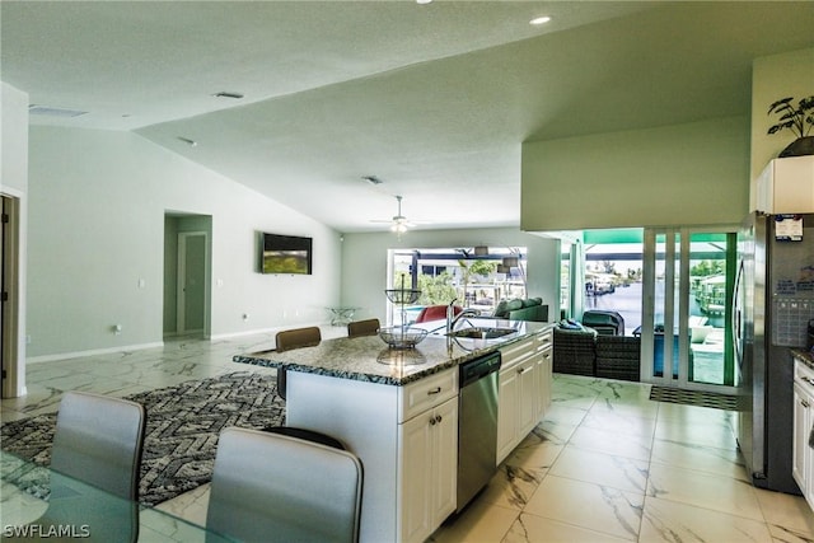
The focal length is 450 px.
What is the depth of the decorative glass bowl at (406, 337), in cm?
248.6
